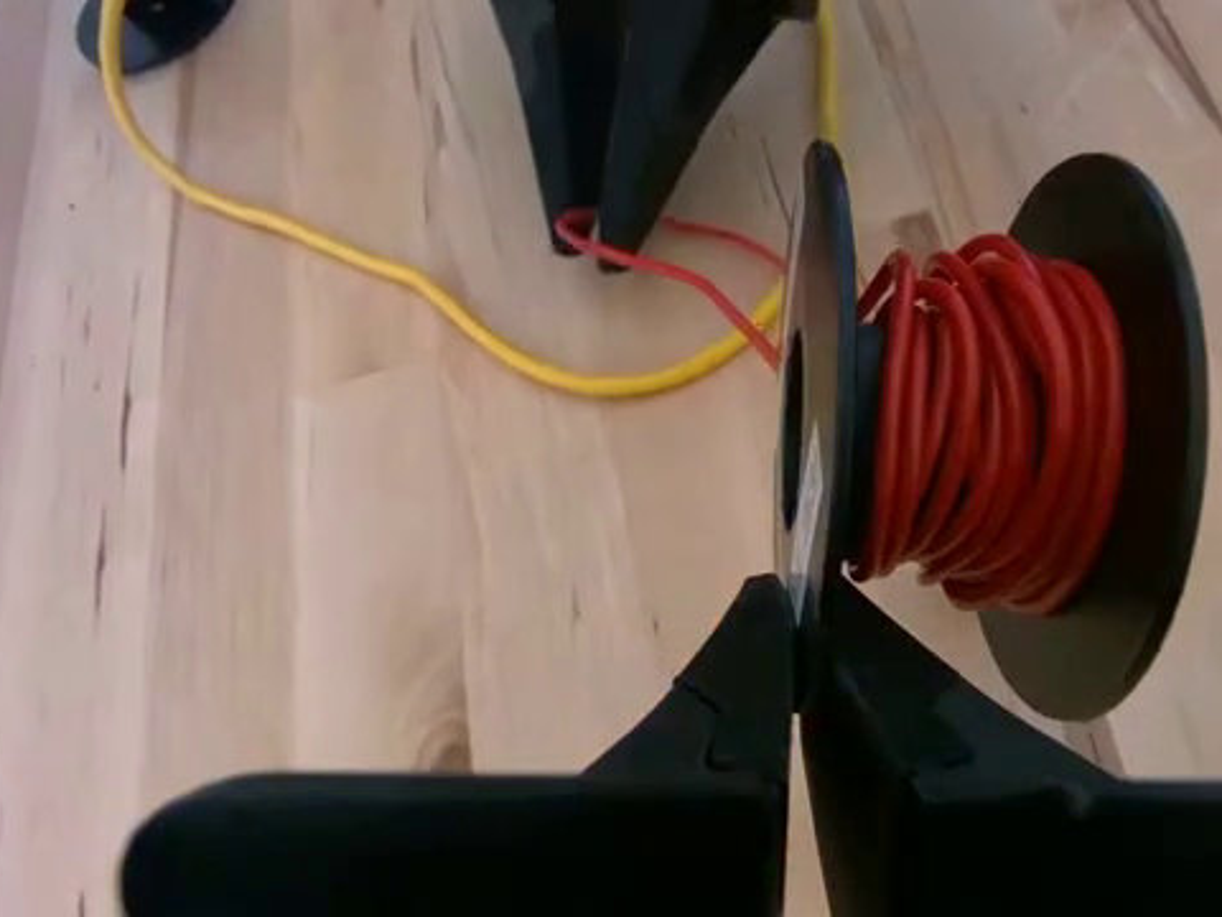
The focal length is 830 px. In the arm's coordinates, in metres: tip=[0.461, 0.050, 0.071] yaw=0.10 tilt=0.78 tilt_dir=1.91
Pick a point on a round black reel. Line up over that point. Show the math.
Round black reel: pixel (1075, 658)
Where the gripper would land: (847, 684)
Error right in the image ≈ 0.033 m
Error up in the image ≈ -0.008 m, ignoring height (the point only appears above the landing spot because of the viewpoint)
Image right, in the arm's axes = (cos(yaw), sin(yaw)) = (cos(0.10), sin(0.10)) = (0.995, 0.100)
Image up, in the arm's axes = (-sin(yaw), cos(yaw)) = (-0.100, 0.995)
Move = error right · image right + error up · image up = 0.033 · (0.995, 0.100) + (-0.008) · (-0.100, 0.995) = (0.034, -0.005) m
Goal = tip + move = (0.461, 0.050) + (0.034, -0.005) = (0.495, 0.045) m
Length of the move = √(0.034² + (-0.005)²) = 0.034 m
Lined up to begin with (within 0.02 m)? 0.034 ≥ 0.02, so no
